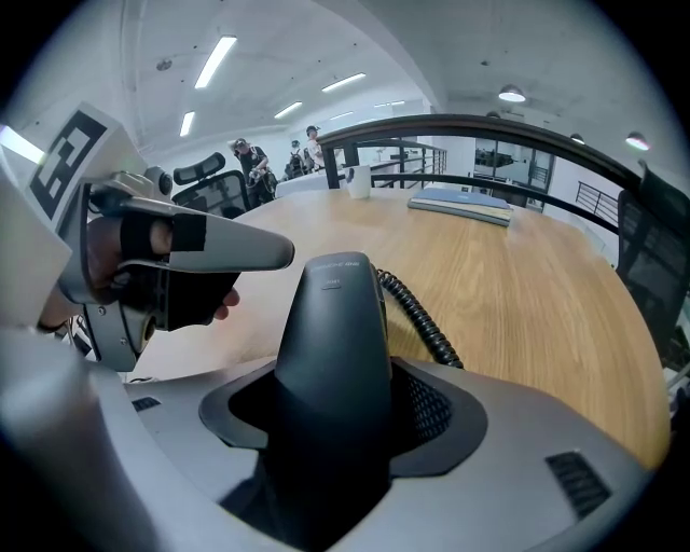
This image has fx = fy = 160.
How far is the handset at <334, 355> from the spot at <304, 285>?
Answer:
5.0 cm
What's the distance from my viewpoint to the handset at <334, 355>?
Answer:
7.9 cm
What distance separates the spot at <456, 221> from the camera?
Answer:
25.9 cm
